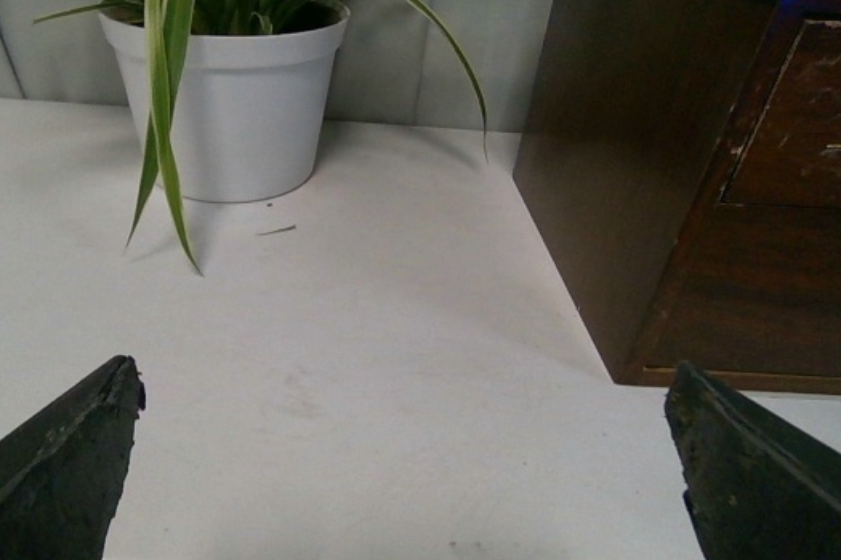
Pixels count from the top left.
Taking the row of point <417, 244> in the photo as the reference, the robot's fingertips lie below it.
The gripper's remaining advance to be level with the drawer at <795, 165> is 7.1 inches.
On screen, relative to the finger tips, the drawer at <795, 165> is higher.
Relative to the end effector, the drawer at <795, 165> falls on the right.
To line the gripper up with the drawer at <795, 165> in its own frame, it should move 7.5 inches to the right and 1.3 inches down.
